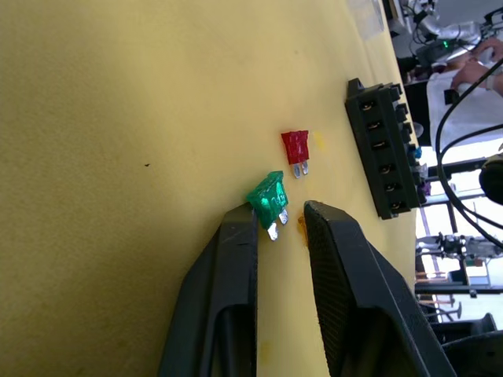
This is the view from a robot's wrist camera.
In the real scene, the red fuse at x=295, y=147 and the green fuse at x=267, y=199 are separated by 1.7 in, point to point.
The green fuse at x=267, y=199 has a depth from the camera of 3.9 in.
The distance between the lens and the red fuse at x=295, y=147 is 5.2 in.
